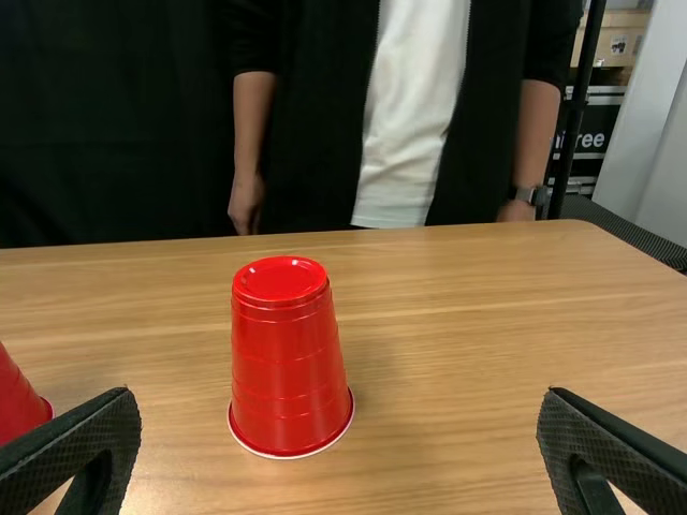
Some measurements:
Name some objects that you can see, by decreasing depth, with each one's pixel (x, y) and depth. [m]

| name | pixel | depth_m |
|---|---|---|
| cardboard box | [622, 34] | 1.974 |
| black metal pole | [576, 104] | 1.032 |
| red plastic cup | [292, 397] | 0.266 |

